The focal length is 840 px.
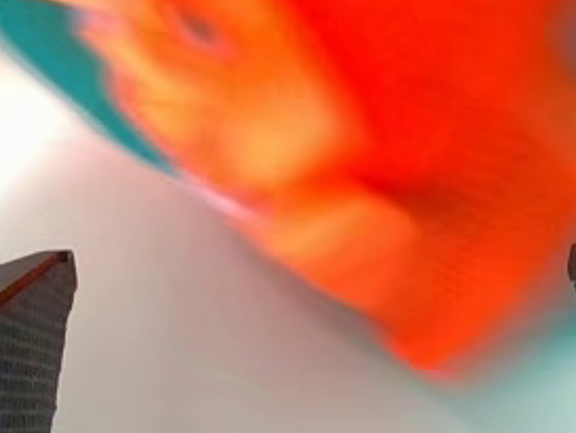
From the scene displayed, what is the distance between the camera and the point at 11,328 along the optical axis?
0.080m

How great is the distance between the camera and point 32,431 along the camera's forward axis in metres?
0.086

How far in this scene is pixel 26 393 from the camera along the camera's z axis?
8.3 centimetres

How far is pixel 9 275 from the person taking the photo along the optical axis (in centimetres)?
9.0
